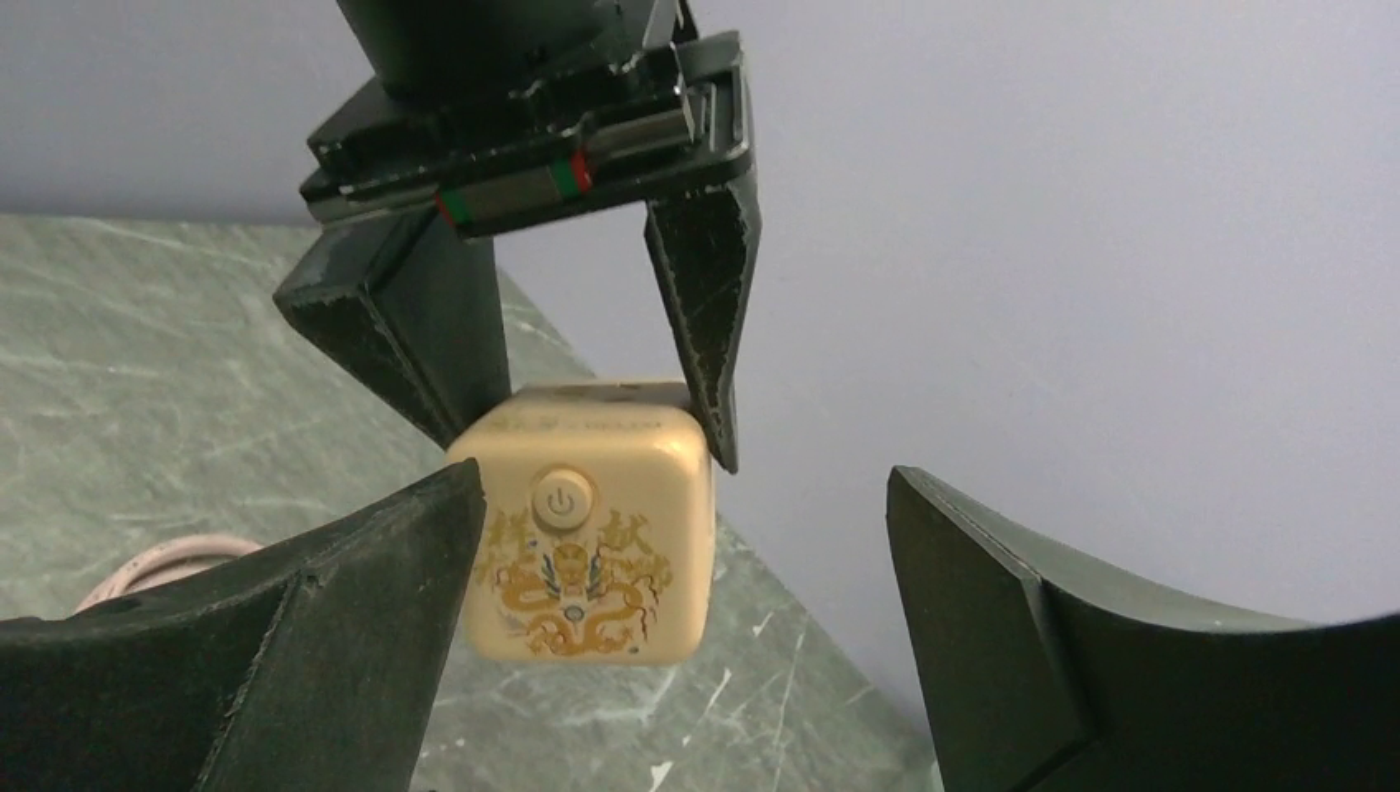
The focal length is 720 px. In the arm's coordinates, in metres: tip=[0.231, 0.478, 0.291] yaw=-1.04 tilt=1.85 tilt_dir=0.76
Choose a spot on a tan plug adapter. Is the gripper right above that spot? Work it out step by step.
Tan plug adapter: pixel (590, 452)
Spot straight below the gripper: (652, 517)
Offset right in the picture ≈ -0.018 m
Offset up in the picture ≈ 0.005 m
Picture right, in the arm's axes = (cos(yaw), sin(yaw)) = (cos(-1.04), sin(-1.04)) = (0.506, -0.862)
Picture up, in the arm's axes = (-sin(yaw), cos(yaw)) = (0.862, 0.506)
Move = offset right × picture right + offset up × picture up = -0.018 × (0.506, -0.862) + 0.005 × (0.862, 0.506) = (-0.005, 0.018) m
New position = tip + move = (0.231, 0.478) + (-0.005, 0.018) = (0.226, 0.496) m
Distance to move = √((-0.005)² + 0.018²) = 0.019 m
Lined up (within 0.02 m)? 0.019 < 0.02, so yes
